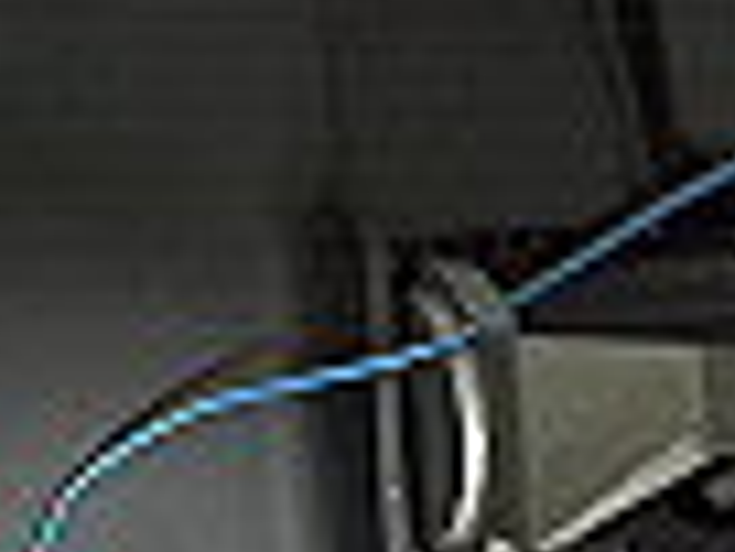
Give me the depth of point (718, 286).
It's roughly 40.4 centimetres from the lens.
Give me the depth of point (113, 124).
It's roughly 41.4 centimetres from the lens.
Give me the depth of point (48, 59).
It's roughly 41.0 centimetres from the lens.
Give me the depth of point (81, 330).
It's roughly 40.1 centimetres from the lens.
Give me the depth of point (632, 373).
It's roughly 32.8 centimetres from the lens.
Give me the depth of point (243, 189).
It's roughly 42.4 centimetres from the lens.
